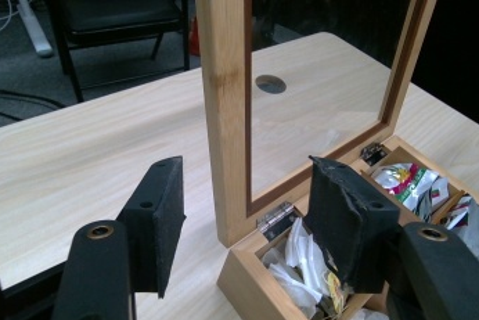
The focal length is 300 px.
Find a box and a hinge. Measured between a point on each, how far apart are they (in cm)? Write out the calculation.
Box: pixel (326, 79), depth ~ 21.3 cm
Hinge: pixel (277, 220), depth ~ 23.1 cm
Difference across the image ~ 10.8 cm
Depth difference = 23.1 - 21.3 = 1.8 cm
Total distance = sqrt(difference across the image**2 + depth difference**2) = sqrt(10.8**2 + 1.8**2) = 10.9 cm
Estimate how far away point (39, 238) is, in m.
0.27
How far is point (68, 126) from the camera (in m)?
0.36
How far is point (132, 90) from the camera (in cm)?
41.6
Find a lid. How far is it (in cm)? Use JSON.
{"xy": [305, 94], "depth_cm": 20.4}
